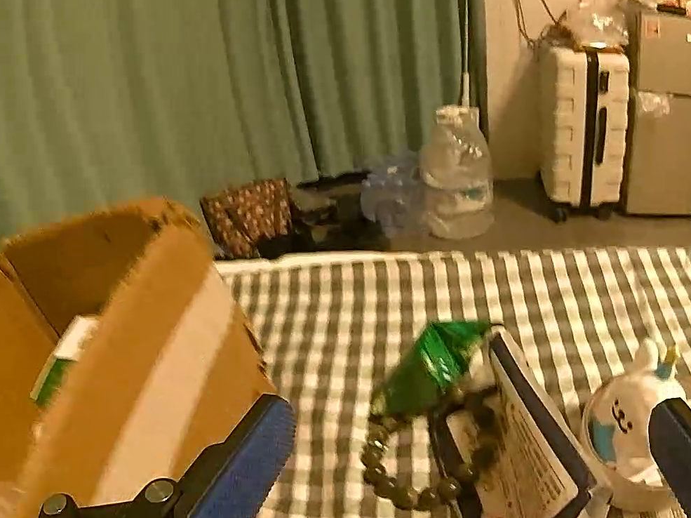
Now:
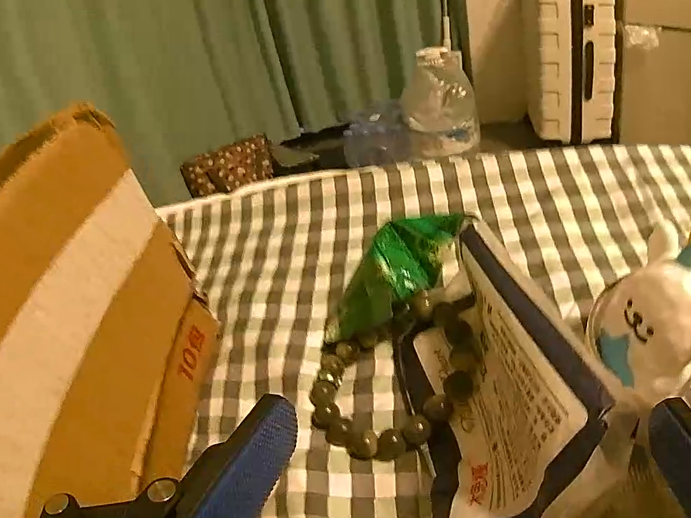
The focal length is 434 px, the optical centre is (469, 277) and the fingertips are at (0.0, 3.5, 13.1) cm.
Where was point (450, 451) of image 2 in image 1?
[475, 506]
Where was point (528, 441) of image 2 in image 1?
[536, 503]
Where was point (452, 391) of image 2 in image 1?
[478, 461]
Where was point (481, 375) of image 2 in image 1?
[501, 450]
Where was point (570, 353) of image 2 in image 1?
[567, 443]
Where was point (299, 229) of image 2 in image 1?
[344, 309]
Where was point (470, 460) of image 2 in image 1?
[490, 513]
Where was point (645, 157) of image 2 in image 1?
[643, 261]
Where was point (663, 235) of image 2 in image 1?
[647, 350]
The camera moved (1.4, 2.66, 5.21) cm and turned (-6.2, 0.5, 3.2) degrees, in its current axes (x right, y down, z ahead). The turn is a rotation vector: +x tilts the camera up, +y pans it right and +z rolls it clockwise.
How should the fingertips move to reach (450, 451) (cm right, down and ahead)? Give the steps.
In image 1: (475, 506)
Lens distortion: too large to triangulate
Estimated depth ~ 15.7 cm
Right of the camera ~ -0.7 cm
Down from the camera ~ 6.7 cm
From the fingertips = (right, down, depth) - fingertips = (-0.7, 6.7, 15.7) - (0.0, 3.5, 13.1) = (-0.7, 3.2, 2.6) cm
Between the fingers? no
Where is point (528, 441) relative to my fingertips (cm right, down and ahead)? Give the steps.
In image 1: (536, 503)
Lens distortion: too large to triangulate
Estimated depth ~ 11.6 cm
Right of the camera ~ 1.7 cm
Down from the camera ~ 4.7 cm
From the fingertips = (right, down, depth) - fingertips = (1.7, 4.7, 11.6) - (0.0, 3.5, 13.1) = (1.7, 1.2, -1.5) cm
Between the fingers? yes
